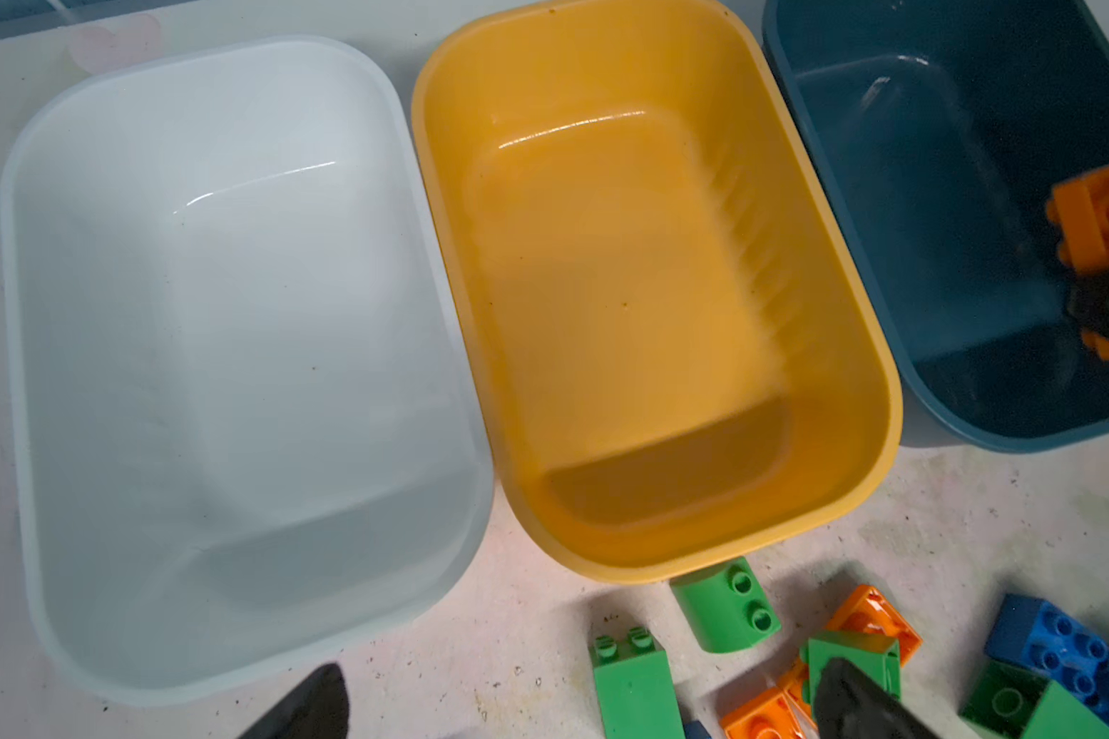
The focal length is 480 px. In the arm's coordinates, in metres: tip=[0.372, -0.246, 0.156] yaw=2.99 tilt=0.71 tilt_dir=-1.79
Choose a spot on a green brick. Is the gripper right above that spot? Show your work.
Green brick: at (719, 595)
Going straight down, the gripper lands at: (559, 587)
Gap right in the picture ≈ 0.069 m
Gap up in the picture ≈ -0.001 m
Picture right, in the arm's axes = (cos(yaw), sin(yaw)) = (cos(2.99), sin(2.99)) = (-0.989, 0.151)
Picture up, in the arm's axes = (-sin(yaw), cos(yaw)) = (-0.151, -0.989)
Move = gap right * picture right + gap up * picture up = 0.069 * (-0.989, 0.151) + (-0.001) * (-0.151, -0.989) = (-0.068, 0.011) m
Goal = tip + move = (0.372, -0.246) + (-0.068, 0.011) = (0.304, -0.235) m
Distance to move = sqrt((-0.068)^2 + 0.011^2) = 0.069 m
Lined up (within 0.02 m)? 0.069 >= 0.02, so no
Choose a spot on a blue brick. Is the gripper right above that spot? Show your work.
Blue brick: at (1037, 640)
Going straight down, the gripper lands at: (559, 587)
Gap right in the picture ≈ 0.219 m
Gap up in the picture ≈ -0.020 m
Picture right, in the arm's axes = (cos(yaw), sin(yaw)) = (cos(2.99), sin(2.99)) = (-0.989, 0.151)
Picture up, in the arm's axes = (-sin(yaw), cos(yaw)) = (-0.151, -0.989)
Move = gap right * picture right + gap up * picture up = 0.219 * (-0.989, 0.151) + (-0.020) * (-0.151, -0.989) = (-0.214, 0.053) m
Goal = tip + move = (0.372, -0.246) + (-0.214, 0.053) = (0.158, -0.193) m
Distance to move = sqrt((-0.214)^2 + 0.053^2) = 0.220 m
Lined up (within 0.02 m)? 0.220 >= 0.02, so no
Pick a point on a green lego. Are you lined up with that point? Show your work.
Green lego: at (1023, 711)
Going straight down, the gripper lands at: (559, 587)
Gap right in the picture ≈ 0.203 m
Gap up in the picture ≈ -0.047 m
Picture right, in the arm's axes = (cos(yaw), sin(yaw)) = (cos(2.99), sin(2.99)) = (-0.989, 0.151)
Picture up, in the arm's axes = (-sin(yaw), cos(yaw)) = (-0.151, -0.989)
Move = gap right * picture right + gap up * picture up = 0.203 * (-0.989, 0.151) + (-0.047) * (-0.151, -0.989) = (-0.194, 0.077) m
Goal = tip + move = (0.372, -0.246) + (-0.194, 0.077) = (0.178, -0.169) m
Distance to move = sqrt((-0.194)^2 + 0.077^2) = 0.209 m
Lined up (within 0.02 m)? 0.209 >= 0.02, so no
